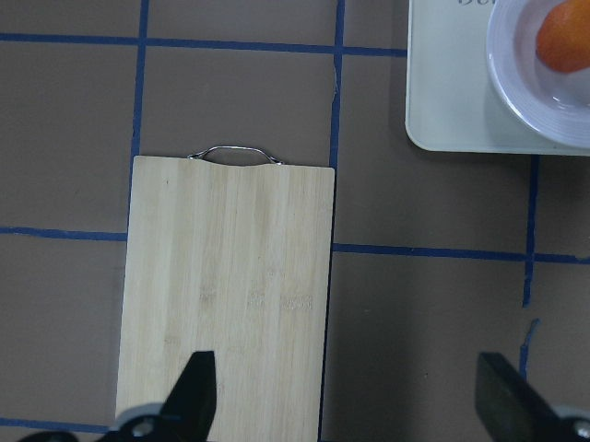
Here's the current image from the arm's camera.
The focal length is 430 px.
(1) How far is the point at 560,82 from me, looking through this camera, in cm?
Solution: Around 47.6 cm.
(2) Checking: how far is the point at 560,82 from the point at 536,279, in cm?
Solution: Around 22.7 cm.
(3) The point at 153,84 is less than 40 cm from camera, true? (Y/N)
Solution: N.
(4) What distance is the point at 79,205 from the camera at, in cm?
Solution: Around 53.0 cm.
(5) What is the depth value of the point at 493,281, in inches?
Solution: Around 20.1 in.
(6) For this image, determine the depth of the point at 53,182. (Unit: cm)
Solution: Around 53.1 cm.
